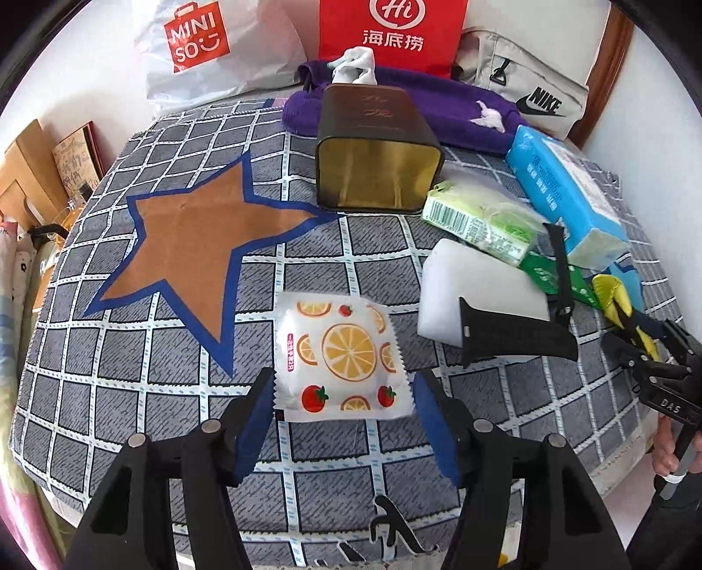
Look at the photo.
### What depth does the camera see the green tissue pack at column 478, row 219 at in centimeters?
14.5cm

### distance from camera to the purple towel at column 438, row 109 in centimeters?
29.2cm

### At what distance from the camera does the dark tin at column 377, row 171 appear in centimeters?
15.5cm

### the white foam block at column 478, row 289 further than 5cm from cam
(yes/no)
yes

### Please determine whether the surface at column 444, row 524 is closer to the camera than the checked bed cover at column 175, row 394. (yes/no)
yes

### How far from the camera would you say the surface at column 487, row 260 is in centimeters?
13.3cm

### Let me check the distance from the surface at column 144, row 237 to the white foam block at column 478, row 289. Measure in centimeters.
23.0cm

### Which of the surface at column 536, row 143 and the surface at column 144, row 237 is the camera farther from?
the surface at column 536, row 143

